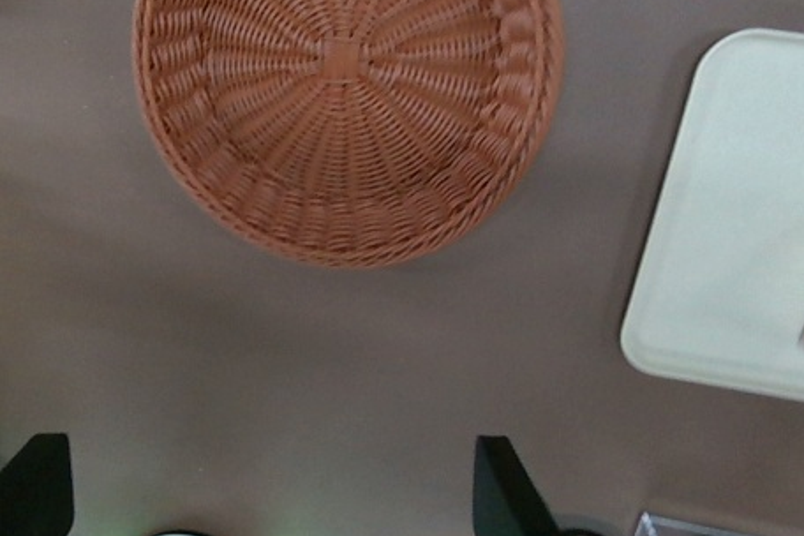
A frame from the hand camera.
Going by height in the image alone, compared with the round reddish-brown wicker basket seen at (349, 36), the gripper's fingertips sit lower.
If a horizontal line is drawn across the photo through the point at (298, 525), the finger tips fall above it.
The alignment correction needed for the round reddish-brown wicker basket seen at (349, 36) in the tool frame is 1.2 in to the right and 5.2 in up.
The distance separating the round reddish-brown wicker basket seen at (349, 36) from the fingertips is 15.2 in.
